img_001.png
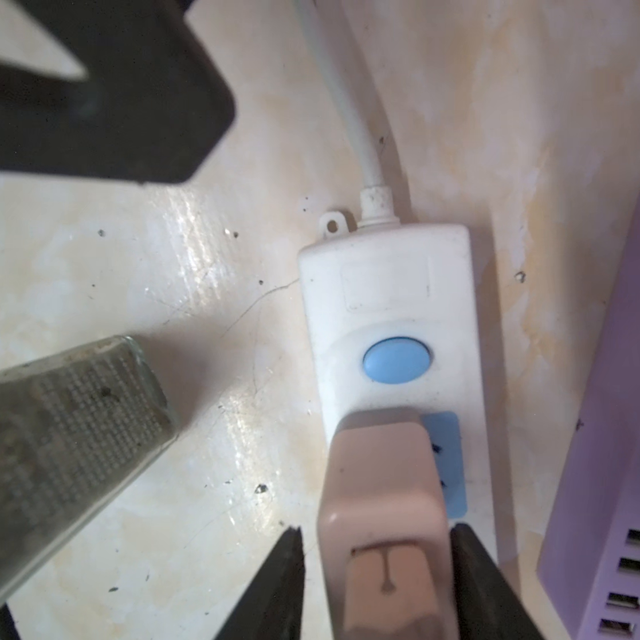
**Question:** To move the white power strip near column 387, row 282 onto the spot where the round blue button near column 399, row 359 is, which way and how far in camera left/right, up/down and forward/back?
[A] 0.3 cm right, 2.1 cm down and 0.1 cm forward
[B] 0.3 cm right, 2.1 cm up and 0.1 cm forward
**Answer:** A

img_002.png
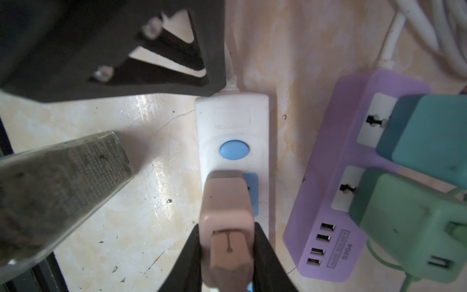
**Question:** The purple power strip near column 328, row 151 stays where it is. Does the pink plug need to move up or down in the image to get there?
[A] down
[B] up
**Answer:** B

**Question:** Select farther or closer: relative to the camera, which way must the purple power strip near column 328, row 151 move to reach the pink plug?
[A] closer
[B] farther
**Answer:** A

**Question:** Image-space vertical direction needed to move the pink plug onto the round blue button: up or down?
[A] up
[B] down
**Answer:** A

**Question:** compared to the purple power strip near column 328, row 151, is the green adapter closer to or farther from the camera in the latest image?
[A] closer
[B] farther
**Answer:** A

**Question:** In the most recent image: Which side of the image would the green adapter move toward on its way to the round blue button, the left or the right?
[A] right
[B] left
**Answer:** B

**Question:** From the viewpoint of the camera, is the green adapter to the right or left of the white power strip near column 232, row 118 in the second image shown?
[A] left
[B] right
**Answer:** B

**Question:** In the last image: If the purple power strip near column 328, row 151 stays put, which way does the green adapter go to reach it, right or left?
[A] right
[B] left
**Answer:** B

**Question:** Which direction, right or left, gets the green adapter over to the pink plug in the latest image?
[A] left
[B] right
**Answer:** A

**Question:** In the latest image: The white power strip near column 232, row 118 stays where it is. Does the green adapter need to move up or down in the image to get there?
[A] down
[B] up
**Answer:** B

